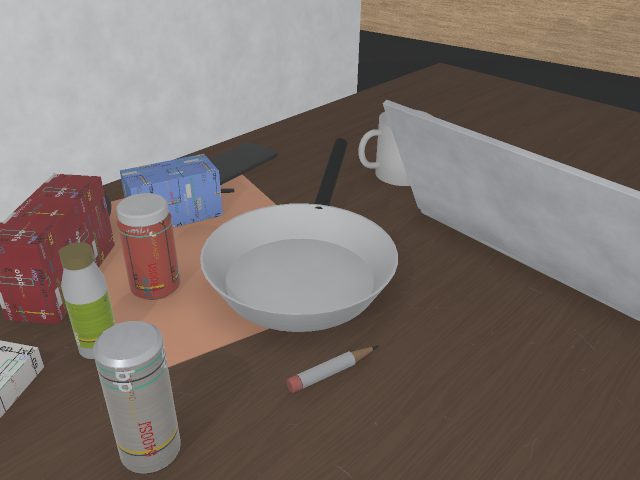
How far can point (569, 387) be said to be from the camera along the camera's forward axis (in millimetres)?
615

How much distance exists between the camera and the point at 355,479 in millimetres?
521

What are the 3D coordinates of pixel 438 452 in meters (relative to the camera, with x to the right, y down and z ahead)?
(0.108, 0.193, 0.546)

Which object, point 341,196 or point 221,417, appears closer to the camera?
point 221,417

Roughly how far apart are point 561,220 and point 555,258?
8.5 cm

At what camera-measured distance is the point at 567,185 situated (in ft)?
2.006

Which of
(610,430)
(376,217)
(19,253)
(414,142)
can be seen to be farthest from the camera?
(376,217)

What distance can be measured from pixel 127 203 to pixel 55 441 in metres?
0.262

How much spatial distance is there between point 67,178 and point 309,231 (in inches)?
12.60

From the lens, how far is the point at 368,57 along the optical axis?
3799mm

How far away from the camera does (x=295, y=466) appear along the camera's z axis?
0.531 meters

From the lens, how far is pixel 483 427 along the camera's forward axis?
0.570 m

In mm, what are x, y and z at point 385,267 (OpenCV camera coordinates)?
(81, 34, 741)

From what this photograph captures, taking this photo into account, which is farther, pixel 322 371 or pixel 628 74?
pixel 628 74

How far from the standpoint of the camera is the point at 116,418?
0.486 metres

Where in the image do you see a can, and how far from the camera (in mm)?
(138, 395), 469 mm

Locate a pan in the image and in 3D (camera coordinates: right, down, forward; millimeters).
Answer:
(300, 261), at (-26, 28, 788)

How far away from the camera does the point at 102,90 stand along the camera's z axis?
3.990 feet

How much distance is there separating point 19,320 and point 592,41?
372.7 centimetres
